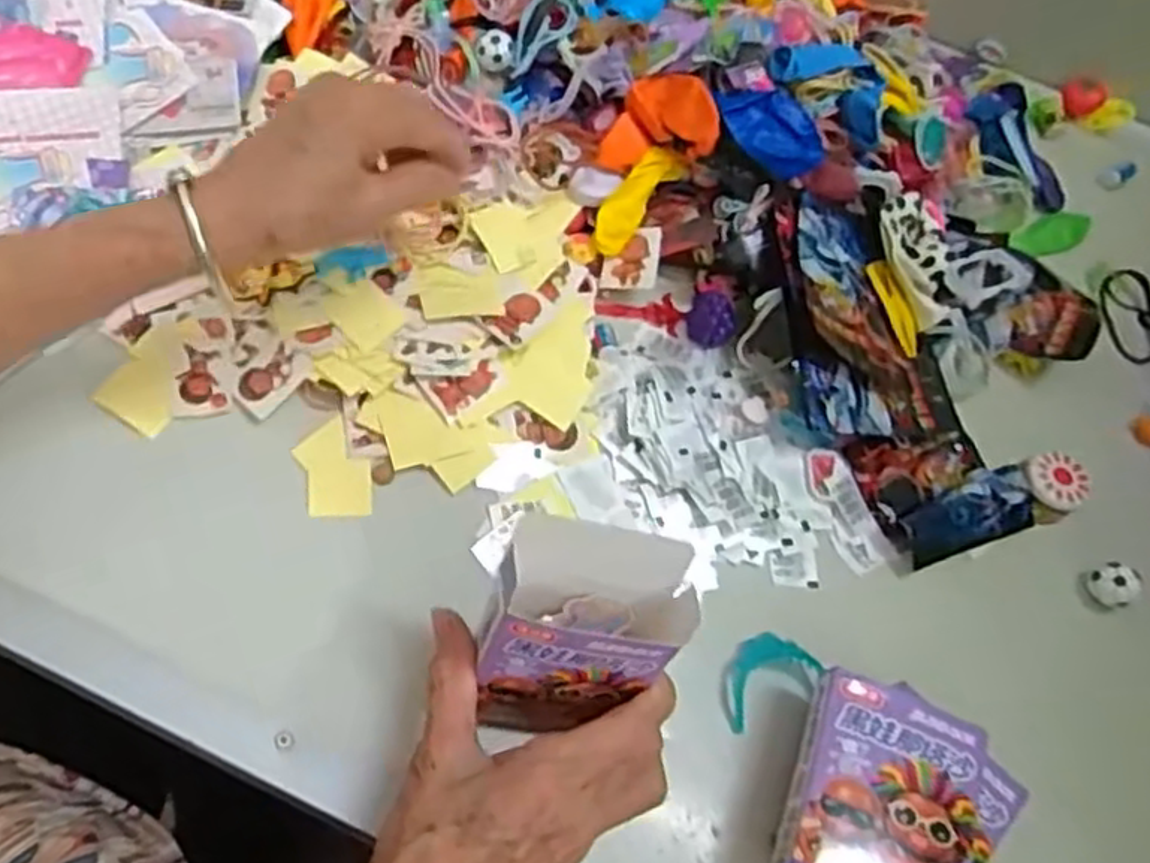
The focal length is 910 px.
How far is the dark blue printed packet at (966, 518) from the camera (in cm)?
46.1
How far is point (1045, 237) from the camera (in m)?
0.568
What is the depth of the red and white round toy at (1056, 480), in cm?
46.8
